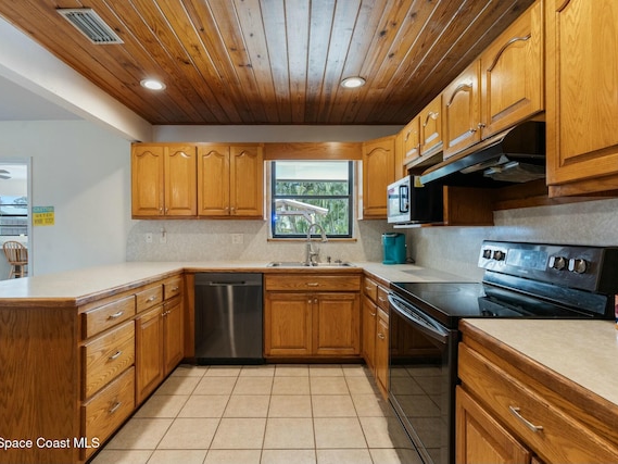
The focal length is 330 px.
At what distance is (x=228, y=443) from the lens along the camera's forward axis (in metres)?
1.84

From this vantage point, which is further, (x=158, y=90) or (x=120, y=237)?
(x=120, y=237)

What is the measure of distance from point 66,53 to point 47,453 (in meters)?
2.27

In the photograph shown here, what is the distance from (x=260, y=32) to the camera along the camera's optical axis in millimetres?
1870

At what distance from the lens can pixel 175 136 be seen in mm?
3529

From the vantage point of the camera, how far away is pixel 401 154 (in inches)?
112

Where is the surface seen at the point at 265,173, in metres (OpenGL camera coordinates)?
(-0.45, 0.61, -3.37)

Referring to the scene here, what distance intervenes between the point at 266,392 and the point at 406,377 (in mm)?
1198

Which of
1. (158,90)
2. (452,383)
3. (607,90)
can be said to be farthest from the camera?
(158,90)

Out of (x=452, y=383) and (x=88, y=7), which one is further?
(x=88, y=7)

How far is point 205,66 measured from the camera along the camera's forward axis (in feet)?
7.37

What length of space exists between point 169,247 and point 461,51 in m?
3.11

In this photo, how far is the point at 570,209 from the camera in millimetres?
1495

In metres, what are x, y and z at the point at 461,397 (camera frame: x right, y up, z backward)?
(0.54, -0.59, -1.18)

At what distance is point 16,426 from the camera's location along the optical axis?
148 cm

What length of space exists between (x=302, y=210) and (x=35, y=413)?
2534 millimetres

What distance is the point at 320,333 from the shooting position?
291 centimetres

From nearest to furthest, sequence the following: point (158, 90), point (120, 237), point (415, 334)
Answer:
point (415, 334) < point (158, 90) < point (120, 237)

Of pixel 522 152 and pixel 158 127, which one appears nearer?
pixel 522 152

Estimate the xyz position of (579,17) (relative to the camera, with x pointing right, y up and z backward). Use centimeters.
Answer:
(85, 68, -106)

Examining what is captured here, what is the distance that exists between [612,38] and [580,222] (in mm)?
770

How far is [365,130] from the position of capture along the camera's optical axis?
140 inches

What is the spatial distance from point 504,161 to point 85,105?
2.75 meters
